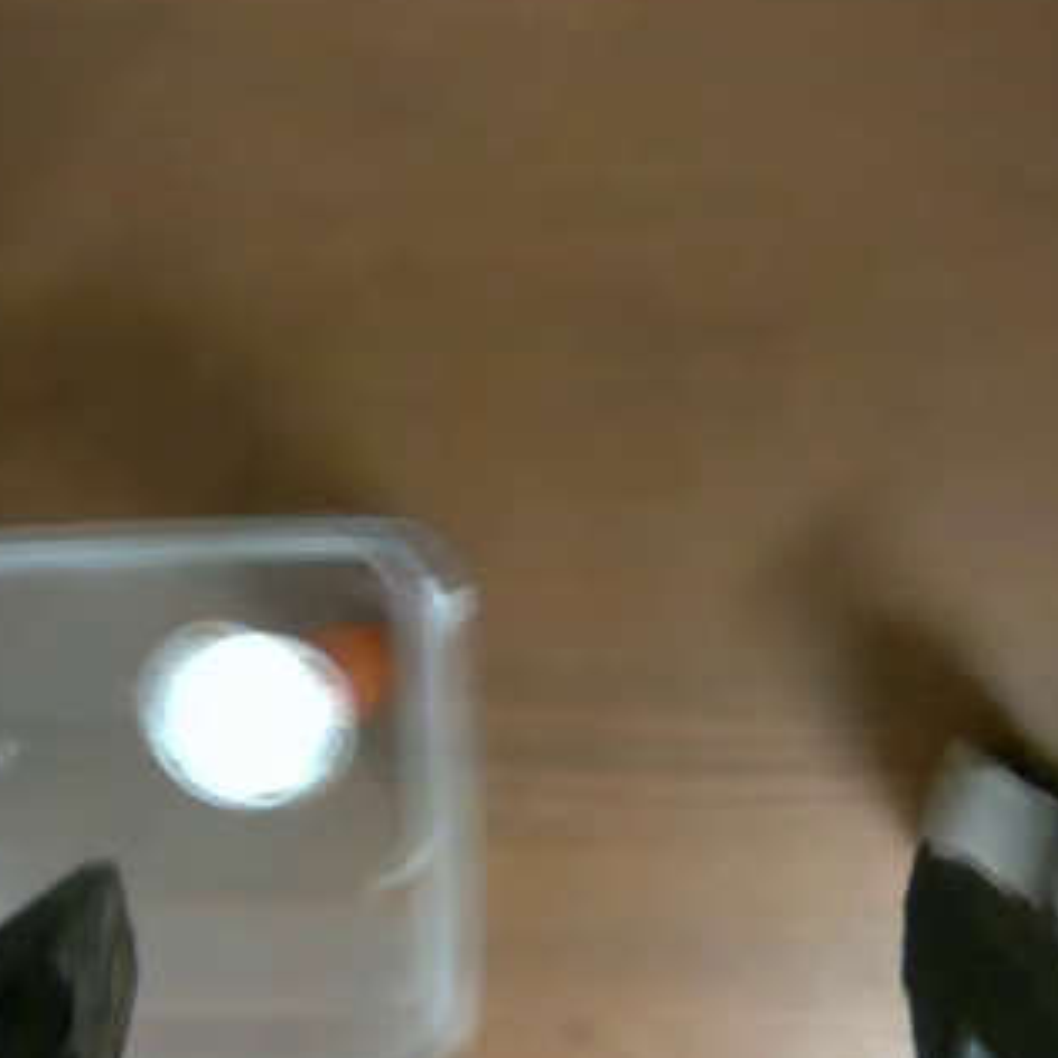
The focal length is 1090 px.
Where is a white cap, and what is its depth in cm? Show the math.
Location: (243, 696)
Opposite edges: (228, 807), (263, 632)
Size in the image = sqrt((263 - 228)**2 + (807 - 632)**2) = 178 px
Physical size ~ 3.6 cm
Distance from the camera = focal length * physical size / size in the image = 1090 * 3.6 / 178 = 22.0 cm
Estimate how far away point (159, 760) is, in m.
0.362
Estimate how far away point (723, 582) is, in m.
0.348
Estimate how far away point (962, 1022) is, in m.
0.083
